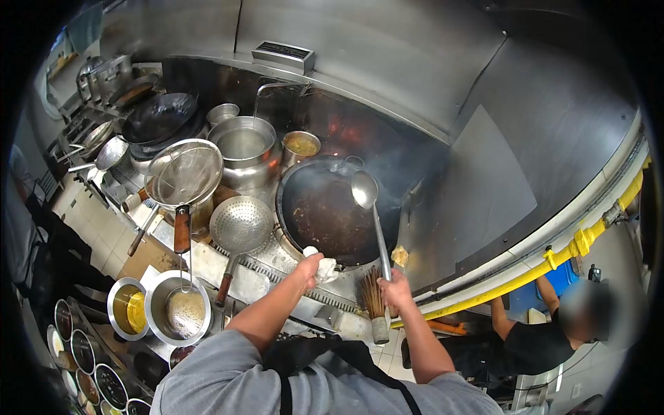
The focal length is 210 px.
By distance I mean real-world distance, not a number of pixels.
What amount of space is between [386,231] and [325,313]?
39.5 cm

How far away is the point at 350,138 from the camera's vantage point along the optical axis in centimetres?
91.4

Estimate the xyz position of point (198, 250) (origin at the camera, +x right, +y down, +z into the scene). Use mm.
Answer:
(-440, 115, 592)

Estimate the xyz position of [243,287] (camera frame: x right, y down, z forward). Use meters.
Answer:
(-0.276, 0.221, 0.594)

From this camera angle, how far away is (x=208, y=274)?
1.884 feet

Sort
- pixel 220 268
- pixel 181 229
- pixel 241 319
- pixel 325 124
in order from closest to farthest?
pixel 241 319, pixel 181 229, pixel 220 268, pixel 325 124

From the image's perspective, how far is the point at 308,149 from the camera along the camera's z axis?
969 millimetres

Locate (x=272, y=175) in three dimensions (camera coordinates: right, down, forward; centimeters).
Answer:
(-26.3, -18.0, 90.5)

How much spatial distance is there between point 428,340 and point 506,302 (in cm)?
94.3

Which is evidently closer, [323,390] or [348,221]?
[323,390]

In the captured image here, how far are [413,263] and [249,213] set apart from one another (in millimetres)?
660

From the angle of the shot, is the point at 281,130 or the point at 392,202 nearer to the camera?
the point at 392,202

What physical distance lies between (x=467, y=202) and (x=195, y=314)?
3.536ft

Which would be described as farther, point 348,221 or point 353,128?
point 353,128

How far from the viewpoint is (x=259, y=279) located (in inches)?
24.49

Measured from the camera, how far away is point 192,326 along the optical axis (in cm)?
88.2

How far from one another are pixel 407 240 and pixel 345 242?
328 millimetres

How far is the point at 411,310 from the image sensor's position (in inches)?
17.57

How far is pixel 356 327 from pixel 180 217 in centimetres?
61.9

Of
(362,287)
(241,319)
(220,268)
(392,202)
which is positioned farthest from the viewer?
(392,202)

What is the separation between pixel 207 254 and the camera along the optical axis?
600 mm

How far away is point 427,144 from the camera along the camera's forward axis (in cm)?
81.0

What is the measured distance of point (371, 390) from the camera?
219mm
